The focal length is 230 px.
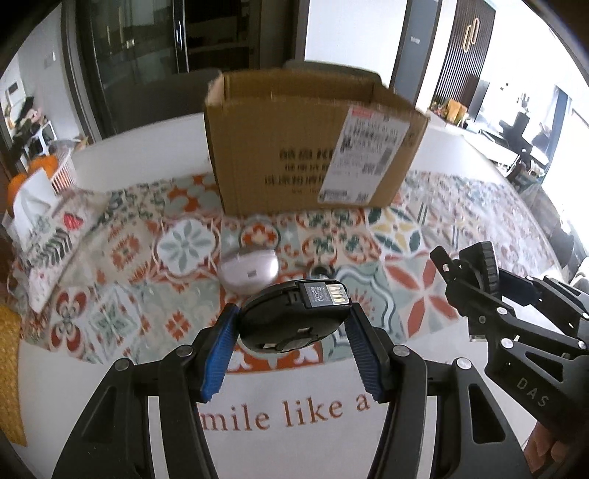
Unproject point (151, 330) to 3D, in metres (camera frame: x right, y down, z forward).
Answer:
(-0.146, 0.083, 0.192)

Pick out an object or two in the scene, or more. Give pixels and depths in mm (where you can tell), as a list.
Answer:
- pinkish mouse (249, 273): 208 mm
- black computer mouse (295, 317): 95 mm
- open cardboard box (312, 147): 207 mm
- tissue box (41, 221)

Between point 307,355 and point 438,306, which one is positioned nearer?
point 307,355

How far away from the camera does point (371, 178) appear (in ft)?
0.829

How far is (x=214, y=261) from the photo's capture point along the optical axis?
0.244 meters

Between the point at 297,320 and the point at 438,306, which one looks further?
the point at 438,306

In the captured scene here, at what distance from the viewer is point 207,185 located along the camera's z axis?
315 mm

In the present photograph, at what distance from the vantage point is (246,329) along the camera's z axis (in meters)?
0.100

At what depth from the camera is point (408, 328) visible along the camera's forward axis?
0.211m

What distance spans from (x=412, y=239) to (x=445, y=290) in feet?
0.556

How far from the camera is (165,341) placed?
0.618 ft

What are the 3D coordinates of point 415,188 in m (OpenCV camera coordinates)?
(0.219, -0.110, 0.348)

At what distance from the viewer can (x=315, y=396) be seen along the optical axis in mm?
172

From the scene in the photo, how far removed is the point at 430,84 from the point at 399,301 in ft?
9.623

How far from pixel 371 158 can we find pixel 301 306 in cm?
20.0

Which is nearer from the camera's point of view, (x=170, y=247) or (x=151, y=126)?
(x=170, y=247)

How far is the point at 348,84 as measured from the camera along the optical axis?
26.3cm

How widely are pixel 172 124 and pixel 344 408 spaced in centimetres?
65.3
